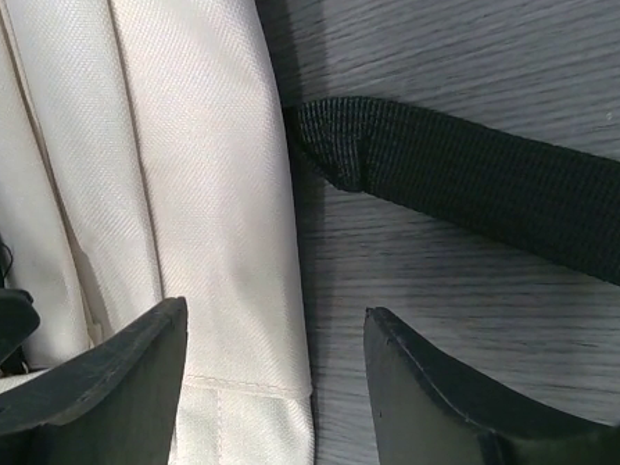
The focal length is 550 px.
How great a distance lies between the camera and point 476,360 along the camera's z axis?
150mm

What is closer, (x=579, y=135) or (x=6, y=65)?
(x=579, y=135)

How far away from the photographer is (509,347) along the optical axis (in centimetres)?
14.4

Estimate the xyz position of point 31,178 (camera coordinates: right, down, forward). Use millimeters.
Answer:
(-88, -17, 167)

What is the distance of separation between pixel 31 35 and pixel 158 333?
97 millimetres

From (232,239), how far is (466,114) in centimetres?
7.2

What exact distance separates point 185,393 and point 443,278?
0.097 metres

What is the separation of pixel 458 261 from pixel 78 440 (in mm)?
107

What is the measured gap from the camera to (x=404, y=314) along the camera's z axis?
0.160 metres

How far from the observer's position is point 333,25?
0.157 metres

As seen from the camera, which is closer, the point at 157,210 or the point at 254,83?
the point at 254,83

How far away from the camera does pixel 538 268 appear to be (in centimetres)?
13.7

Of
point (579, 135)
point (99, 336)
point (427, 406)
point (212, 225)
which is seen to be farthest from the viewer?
point (99, 336)

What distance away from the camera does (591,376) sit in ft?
0.440

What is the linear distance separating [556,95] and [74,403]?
119mm

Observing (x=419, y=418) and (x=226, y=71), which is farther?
(x=226, y=71)

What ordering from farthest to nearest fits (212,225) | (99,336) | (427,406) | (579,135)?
(99,336) → (212,225) → (579,135) → (427,406)

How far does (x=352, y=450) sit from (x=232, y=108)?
11.6 centimetres

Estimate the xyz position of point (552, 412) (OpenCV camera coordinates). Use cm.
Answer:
(3.5, 2.6, 7.9)

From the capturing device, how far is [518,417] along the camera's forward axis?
7.4 cm

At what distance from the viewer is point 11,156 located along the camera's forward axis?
0.545ft

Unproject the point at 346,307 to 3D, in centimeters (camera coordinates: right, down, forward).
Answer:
(1.1, 2.4, 17.1)

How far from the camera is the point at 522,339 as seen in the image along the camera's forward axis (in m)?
0.142
